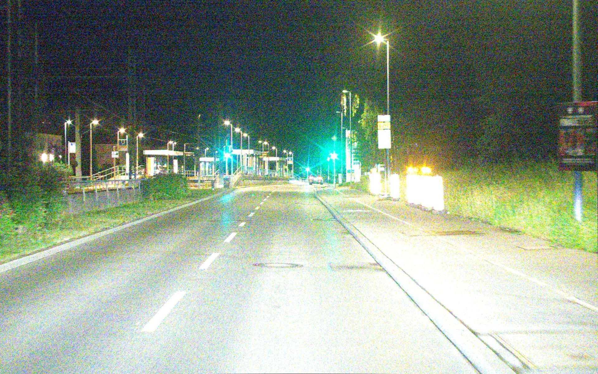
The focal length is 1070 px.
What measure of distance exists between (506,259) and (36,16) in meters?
13.3

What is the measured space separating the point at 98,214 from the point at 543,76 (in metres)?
26.8

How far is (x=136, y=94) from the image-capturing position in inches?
1691

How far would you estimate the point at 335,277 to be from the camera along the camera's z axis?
15.1 m

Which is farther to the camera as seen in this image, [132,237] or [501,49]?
[501,49]

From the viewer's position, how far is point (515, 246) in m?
18.9

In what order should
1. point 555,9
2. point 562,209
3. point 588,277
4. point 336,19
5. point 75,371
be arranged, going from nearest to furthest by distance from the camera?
1. point 75,371
2. point 588,277
3. point 562,209
4. point 555,9
5. point 336,19

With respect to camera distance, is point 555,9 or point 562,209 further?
point 555,9

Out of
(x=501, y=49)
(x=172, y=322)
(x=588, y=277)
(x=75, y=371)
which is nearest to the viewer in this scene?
(x=75, y=371)

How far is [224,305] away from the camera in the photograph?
11803mm

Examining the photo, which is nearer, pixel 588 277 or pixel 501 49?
pixel 588 277

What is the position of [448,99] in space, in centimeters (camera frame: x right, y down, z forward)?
(1031, -563, 7267)

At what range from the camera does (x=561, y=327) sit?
31.7ft

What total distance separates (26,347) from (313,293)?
4.82 m

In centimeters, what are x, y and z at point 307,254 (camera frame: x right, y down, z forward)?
(19, 125, 1900)

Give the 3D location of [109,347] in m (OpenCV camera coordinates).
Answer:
(-1.59, 1.38, 9.06)

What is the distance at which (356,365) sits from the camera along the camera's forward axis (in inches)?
328

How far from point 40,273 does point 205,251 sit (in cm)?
471

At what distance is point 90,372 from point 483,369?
9.64ft

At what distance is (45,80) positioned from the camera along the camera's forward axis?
81.9 feet

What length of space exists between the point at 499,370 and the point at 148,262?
993cm

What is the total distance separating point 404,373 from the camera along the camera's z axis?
8.13 m

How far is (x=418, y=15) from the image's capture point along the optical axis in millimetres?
70047
